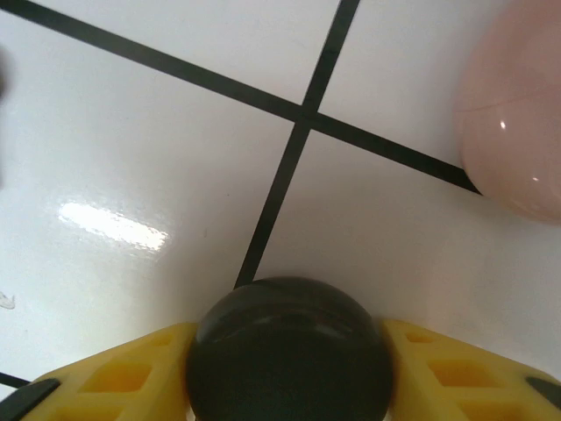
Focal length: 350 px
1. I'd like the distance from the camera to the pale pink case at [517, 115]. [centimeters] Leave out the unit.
6.5
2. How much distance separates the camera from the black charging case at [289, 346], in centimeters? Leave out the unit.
7.5
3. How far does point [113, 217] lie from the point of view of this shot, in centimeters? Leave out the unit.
8.7
